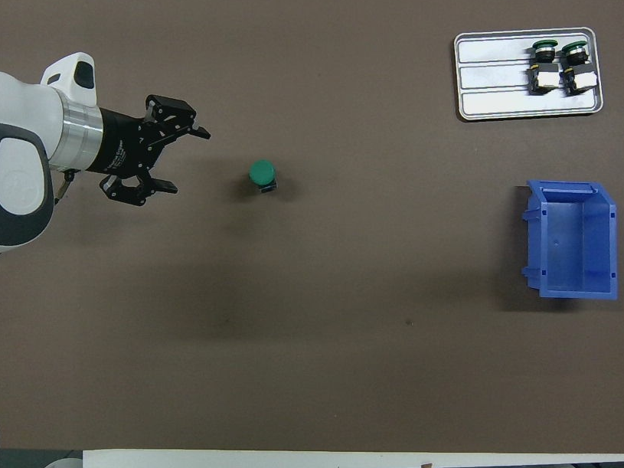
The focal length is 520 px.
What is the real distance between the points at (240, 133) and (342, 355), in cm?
39.4
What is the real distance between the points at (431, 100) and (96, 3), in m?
0.58
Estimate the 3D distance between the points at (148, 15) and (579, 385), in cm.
92.5
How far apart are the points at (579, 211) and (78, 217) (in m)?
0.81
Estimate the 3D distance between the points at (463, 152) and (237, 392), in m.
0.53
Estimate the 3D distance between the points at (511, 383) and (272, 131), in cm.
55.8
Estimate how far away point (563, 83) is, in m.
0.86
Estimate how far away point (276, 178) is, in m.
0.84
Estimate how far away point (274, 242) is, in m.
0.85
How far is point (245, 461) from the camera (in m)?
0.82
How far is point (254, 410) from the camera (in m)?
0.82
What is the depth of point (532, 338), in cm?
83.7
